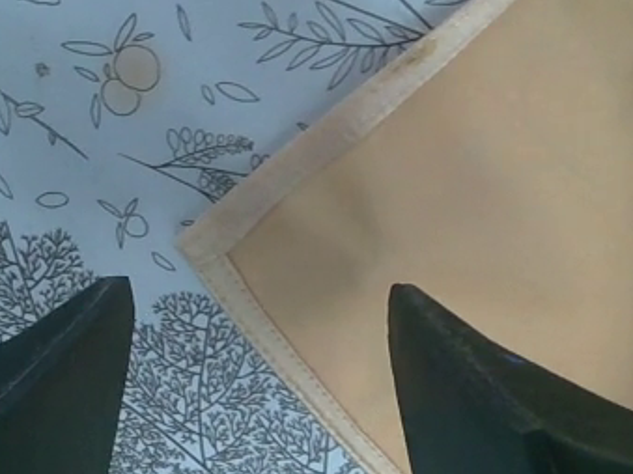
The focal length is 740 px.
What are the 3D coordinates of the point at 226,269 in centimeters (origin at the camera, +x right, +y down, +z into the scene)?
(-2.1, 0.8, 17.3)

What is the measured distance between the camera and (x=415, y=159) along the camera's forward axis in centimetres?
16.3

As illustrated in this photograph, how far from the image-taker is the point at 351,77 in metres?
0.155

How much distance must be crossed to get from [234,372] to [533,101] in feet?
0.312

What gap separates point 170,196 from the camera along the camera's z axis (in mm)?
165

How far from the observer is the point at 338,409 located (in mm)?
189

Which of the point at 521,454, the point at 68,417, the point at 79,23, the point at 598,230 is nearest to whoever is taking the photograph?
the point at 521,454

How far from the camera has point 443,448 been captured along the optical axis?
0.107 metres

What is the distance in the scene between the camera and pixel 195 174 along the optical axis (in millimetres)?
163

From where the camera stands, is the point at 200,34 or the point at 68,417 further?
the point at 200,34

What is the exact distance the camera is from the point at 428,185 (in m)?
0.165

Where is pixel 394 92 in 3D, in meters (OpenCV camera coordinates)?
(0.016, -0.031, 0.156)

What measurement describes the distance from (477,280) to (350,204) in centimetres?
3.6

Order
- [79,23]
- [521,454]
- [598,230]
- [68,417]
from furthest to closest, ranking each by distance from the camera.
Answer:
[598,230], [79,23], [68,417], [521,454]

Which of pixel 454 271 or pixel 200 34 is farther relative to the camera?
pixel 454 271

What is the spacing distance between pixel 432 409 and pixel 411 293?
30 millimetres

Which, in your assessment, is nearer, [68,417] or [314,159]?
[68,417]

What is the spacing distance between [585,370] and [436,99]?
79mm

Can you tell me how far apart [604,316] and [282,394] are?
80 mm

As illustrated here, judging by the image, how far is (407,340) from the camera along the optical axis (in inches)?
5.14

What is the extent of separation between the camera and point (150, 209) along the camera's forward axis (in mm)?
166

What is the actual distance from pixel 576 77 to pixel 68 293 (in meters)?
0.125

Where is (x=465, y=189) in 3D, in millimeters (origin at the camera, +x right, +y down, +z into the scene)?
(33, -11, 166)
